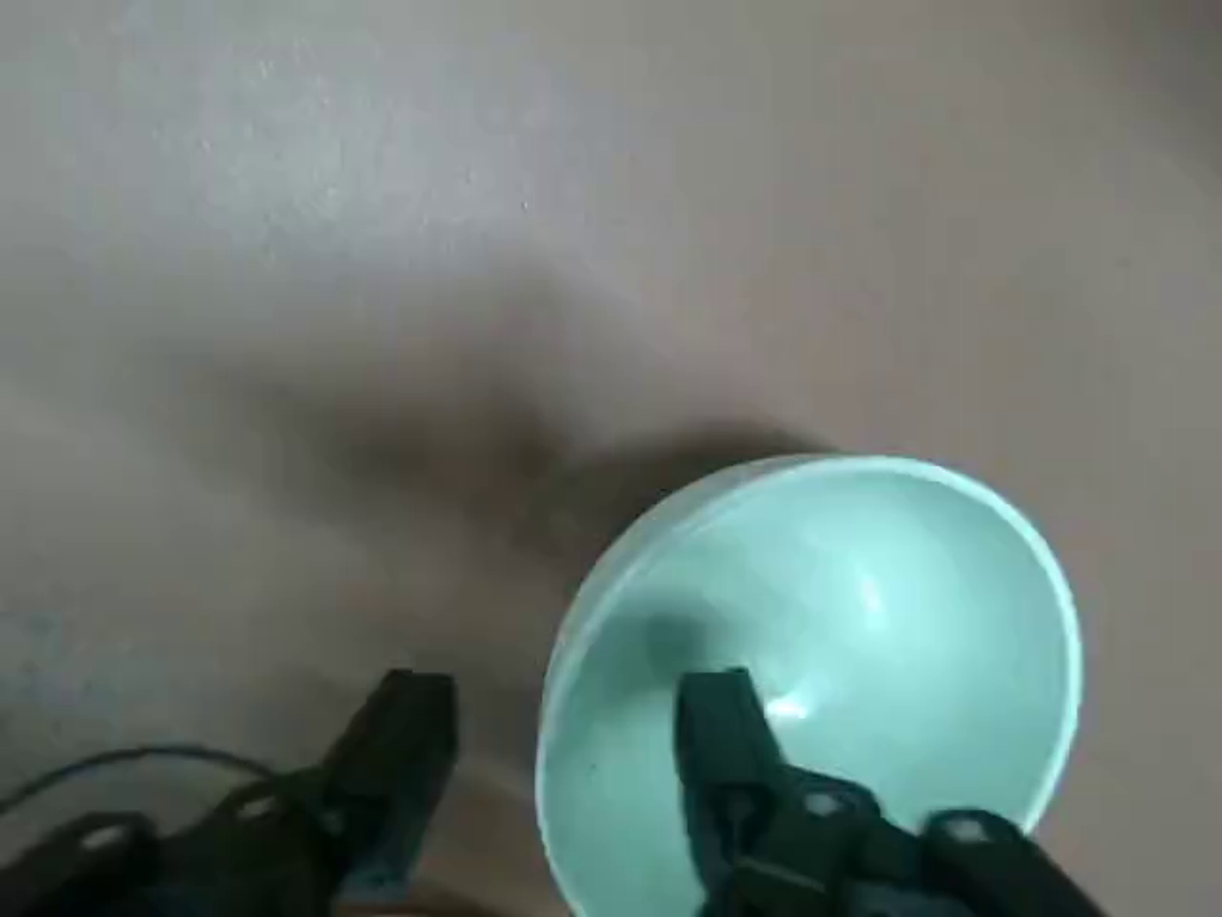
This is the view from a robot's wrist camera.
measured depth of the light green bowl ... 7.3 in.
